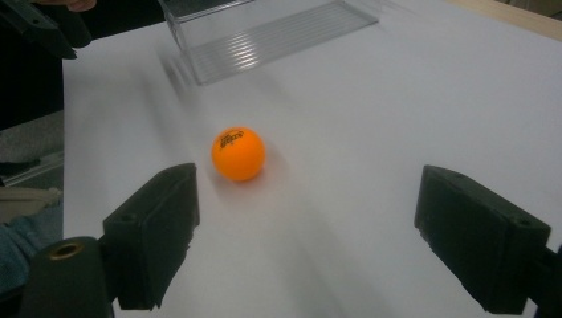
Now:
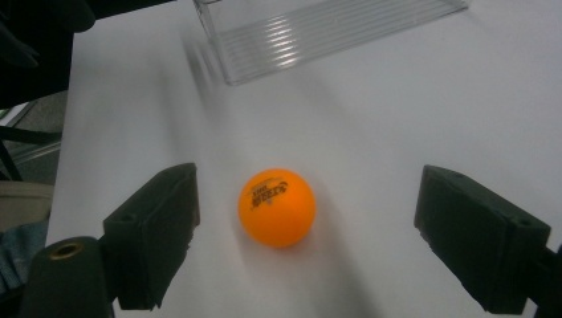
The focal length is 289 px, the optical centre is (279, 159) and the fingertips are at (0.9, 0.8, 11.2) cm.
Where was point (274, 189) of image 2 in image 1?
[234, 135]
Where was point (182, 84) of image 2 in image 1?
[162, 87]
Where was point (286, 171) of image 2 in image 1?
[246, 129]
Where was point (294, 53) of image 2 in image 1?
[250, 60]
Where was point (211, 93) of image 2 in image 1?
[186, 92]
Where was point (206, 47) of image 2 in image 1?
[179, 59]
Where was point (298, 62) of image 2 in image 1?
[254, 66]
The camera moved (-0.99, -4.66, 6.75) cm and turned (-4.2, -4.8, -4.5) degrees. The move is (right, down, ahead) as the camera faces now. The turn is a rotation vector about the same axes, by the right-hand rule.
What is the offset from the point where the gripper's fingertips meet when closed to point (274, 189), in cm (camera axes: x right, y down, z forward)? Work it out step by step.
In image 1: (234, 135)
Lens distortion: small
With the camera's turn undone = (234, 135) rotated by (4.2, 4.8, 4.5) degrees = (261, 111)
Disparity in y = 111 - 189 = -78 px
Pixels from centre = 111 - 159 = -48 px
Depth = (focal length × move down - pixels from centre × move ahead) / disparity = (289 × (-4.66) - (-48) × 6.75) / (-78) = (-1346.74 - (-324)) / (-78) = -1022.74 / (-78) = 13.1 cm
Right of the camera = (x - centre x) × depth / focal length = (274 - 279) × 13.1 / 289 = -0.2 cm
Down from the camera = (y - centre y) × depth / focal length = (189 - 159) × 13.1 / 289 = 1.4 cm
From the fingertips = (right, down, depth) - fingertips = (-0.2, 1.4, 13.1) - (0.9, 0.8, 11.2) = (-1.1, 0.6, 1.9) cm
Between the fingers? no
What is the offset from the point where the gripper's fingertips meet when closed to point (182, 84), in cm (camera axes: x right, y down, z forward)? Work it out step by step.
In image 1: (162, 87)
Lens distortion: small
With the camera's turn undone = (162, 87) rotated by (4.2, 4.8, 4.5) degrees = (194, 58)
Disparity in y = 58 - 84 = -26 px
Pixels from centre = 58 - 159 = -101 px
Depth = (focal length × move down - pixels from centre × move ahead) / disparity = (289 × (-4.66) - (-101) × 6.75) / (-26) = (-1346.74 - (-681.75)) / (-26) = -664.99 / (-26) = 25.6 cm
Right of the camera = (x - centre x) × depth / focal length = (182 - 279) × 25.6 / 289 = -8.6 cm
Down from the camera = (y - centre y) × depth / focal length = (84 - 159) × 25.6 / 289 = -6.6 cm
From the fingertips = (right, down, depth) - fingertips = (-8.6, -6.6, 25.6) - (0.9, 0.8, 11.2) = (-9.5, -7.4, 14.4) cm
Between the fingers? no
